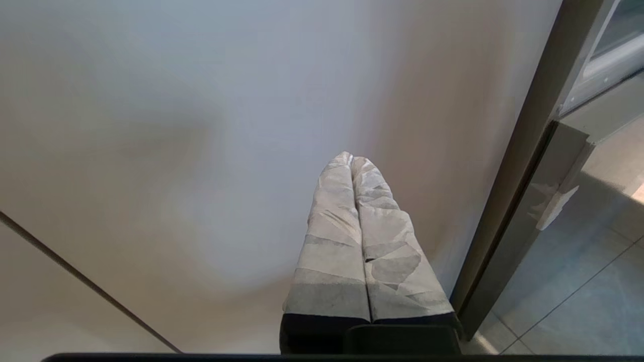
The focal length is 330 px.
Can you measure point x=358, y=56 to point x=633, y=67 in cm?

approx 53 centimetres

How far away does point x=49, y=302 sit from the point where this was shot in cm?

The depth is 24 centimetres.

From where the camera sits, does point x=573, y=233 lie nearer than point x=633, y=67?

No.

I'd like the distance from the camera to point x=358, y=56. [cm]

Somewhere near 25 centimetres.

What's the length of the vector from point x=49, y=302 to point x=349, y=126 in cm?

roughly 27 centimetres

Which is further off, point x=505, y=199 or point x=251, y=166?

The more distant is point x=505, y=199.

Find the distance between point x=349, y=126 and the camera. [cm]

Depth: 29 centimetres.

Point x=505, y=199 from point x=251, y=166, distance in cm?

About 51 centimetres apart.

